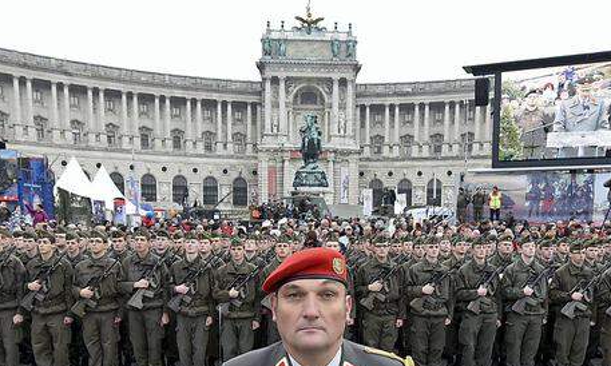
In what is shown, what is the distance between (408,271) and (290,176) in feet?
154

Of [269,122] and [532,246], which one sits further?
[269,122]

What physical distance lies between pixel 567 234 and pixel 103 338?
1136 centimetres

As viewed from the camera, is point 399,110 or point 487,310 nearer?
point 487,310

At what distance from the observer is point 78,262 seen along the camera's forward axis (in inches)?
274

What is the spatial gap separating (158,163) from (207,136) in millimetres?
7602

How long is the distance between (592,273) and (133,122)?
56.6 meters

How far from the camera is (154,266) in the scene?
22.5 ft

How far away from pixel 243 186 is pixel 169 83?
1693 cm

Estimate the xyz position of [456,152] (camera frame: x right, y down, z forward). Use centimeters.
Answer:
(2135, -426, 5928)

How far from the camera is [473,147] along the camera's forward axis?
5867cm

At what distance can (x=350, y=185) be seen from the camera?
55106mm

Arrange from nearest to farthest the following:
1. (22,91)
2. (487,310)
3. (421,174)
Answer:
1. (487,310)
2. (22,91)
3. (421,174)

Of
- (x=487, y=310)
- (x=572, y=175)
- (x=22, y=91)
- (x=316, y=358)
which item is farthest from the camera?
(x=22, y=91)

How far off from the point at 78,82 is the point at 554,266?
186 ft

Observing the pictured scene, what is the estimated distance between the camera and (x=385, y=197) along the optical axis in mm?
31973

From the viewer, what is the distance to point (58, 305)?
657 centimetres

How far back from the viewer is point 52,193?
19.9 m

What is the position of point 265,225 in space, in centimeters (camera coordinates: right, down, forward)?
(-137, 145, 1459)

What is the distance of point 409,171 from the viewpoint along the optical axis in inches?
2371

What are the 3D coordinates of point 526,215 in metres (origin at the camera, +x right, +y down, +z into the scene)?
(11.90, 1.76, 22.57)

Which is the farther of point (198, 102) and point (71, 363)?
point (198, 102)

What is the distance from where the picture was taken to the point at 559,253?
770cm
